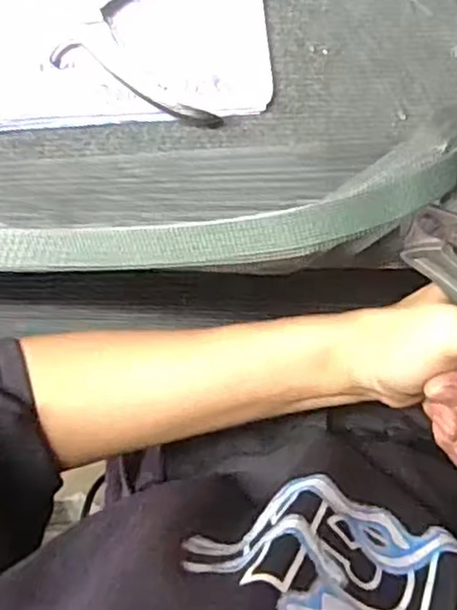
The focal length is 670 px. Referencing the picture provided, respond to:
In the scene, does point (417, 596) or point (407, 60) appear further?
point (407, 60)

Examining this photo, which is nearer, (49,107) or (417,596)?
(417,596)

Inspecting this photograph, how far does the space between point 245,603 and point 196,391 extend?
134 millimetres

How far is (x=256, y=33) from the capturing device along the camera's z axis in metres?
0.411

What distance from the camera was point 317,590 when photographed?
21.6 cm

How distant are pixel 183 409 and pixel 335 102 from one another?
0.707 feet

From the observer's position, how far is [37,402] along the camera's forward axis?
0.323m

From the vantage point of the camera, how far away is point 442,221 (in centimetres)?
24.9

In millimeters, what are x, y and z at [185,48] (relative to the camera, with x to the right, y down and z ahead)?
(-26, -162, 417)

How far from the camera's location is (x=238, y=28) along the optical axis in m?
0.412

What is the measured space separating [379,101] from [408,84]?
0.071 feet

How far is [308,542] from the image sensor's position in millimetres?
228

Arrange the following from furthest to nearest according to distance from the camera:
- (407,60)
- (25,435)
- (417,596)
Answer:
(407,60), (25,435), (417,596)

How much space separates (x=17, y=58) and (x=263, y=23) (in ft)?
0.513

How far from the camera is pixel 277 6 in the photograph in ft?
1.329

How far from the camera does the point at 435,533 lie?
10.40 inches

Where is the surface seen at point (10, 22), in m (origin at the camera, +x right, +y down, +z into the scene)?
(-0.134, -0.177, 0.427)

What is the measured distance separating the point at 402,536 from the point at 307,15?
305 millimetres

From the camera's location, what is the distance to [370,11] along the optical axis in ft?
1.313

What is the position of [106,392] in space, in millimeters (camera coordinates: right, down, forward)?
(-54, 38, 326)

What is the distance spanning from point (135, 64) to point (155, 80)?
15 millimetres

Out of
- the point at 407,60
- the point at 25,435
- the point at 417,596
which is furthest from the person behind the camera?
the point at 407,60
